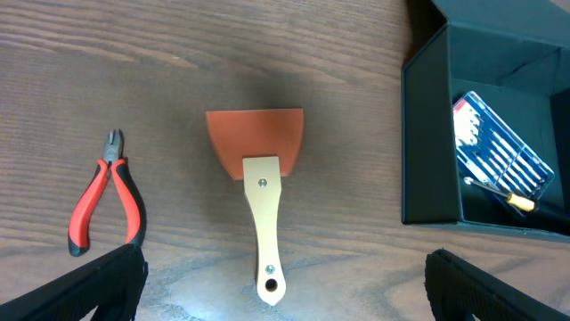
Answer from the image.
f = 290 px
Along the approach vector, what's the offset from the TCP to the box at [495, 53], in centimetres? 24.0 cm
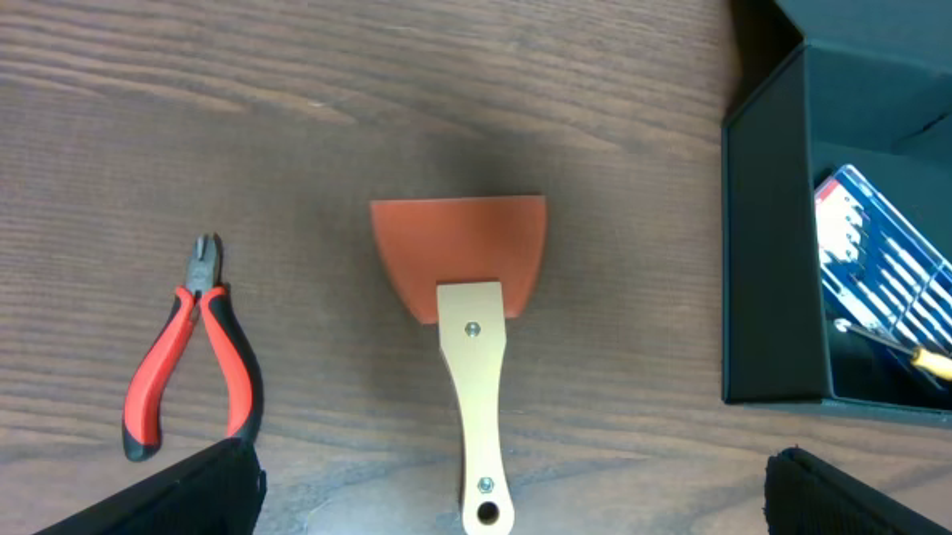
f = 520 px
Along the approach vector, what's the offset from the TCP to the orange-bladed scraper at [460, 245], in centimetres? 19.2 cm
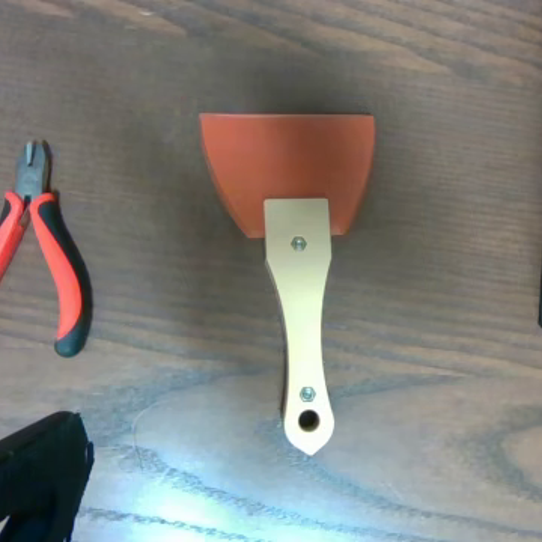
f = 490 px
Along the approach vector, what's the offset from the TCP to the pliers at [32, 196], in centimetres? 16.2 cm
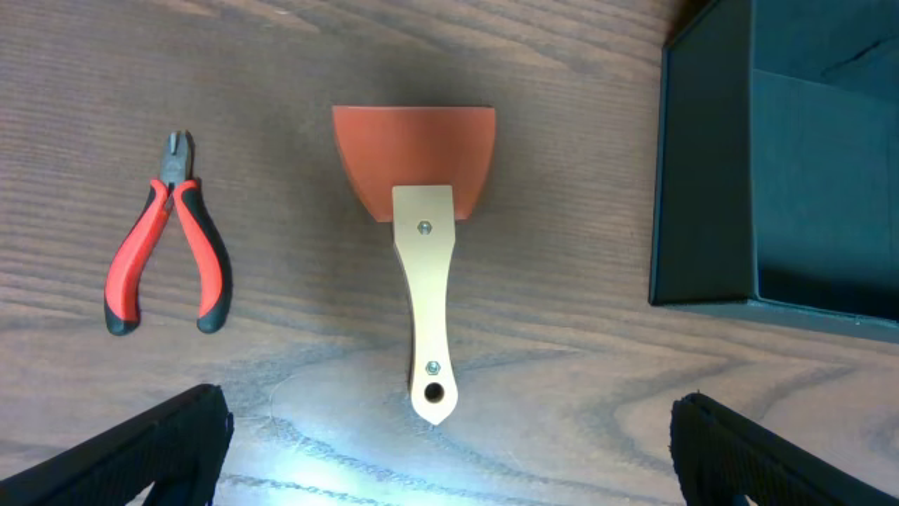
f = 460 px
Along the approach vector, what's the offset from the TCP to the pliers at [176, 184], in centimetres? 16.1 cm
